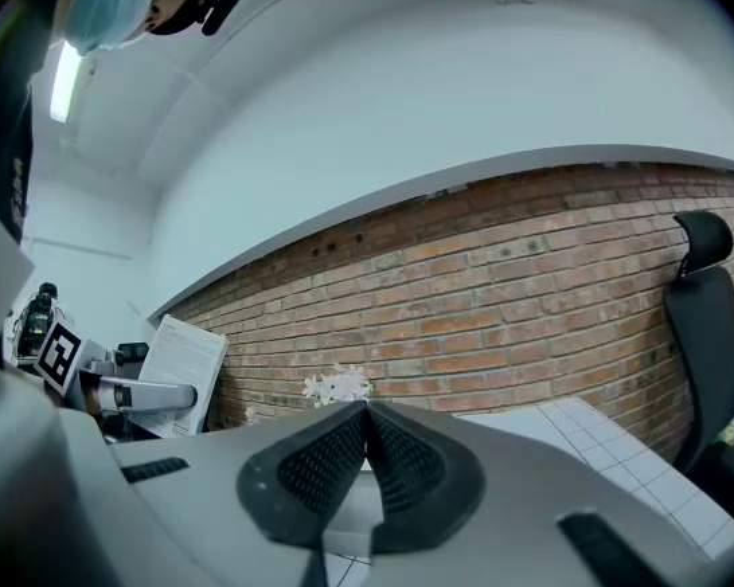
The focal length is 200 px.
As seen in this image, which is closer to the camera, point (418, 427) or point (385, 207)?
point (418, 427)

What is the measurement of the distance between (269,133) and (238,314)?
3.310 ft

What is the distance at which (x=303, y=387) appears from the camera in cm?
75.1

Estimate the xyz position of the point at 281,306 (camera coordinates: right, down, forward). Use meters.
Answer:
(-0.374, 0.057, 0.847)

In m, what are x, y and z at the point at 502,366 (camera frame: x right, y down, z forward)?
(0.382, 0.200, 0.492)

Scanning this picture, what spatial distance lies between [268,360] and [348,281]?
0.54m

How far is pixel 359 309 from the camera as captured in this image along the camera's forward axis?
2.273 feet

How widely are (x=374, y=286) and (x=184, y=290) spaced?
1.33 meters

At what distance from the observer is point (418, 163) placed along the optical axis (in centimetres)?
52.2

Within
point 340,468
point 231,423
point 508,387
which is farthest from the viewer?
point 231,423

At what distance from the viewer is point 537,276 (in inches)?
19.03

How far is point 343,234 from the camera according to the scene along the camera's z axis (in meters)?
0.76

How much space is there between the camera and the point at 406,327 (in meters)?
0.62

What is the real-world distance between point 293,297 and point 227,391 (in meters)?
0.77

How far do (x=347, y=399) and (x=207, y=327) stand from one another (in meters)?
1.21

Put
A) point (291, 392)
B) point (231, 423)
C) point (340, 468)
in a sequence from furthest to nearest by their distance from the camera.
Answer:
point (231, 423)
point (291, 392)
point (340, 468)

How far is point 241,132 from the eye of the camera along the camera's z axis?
1066 millimetres

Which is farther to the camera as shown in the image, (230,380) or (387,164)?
(230,380)

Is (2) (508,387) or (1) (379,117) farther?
(1) (379,117)

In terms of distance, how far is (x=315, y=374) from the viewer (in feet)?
2.41

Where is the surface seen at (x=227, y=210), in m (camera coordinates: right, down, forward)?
(-0.741, -0.456, 0.925)

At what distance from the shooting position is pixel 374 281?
0.68m

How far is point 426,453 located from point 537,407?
632mm
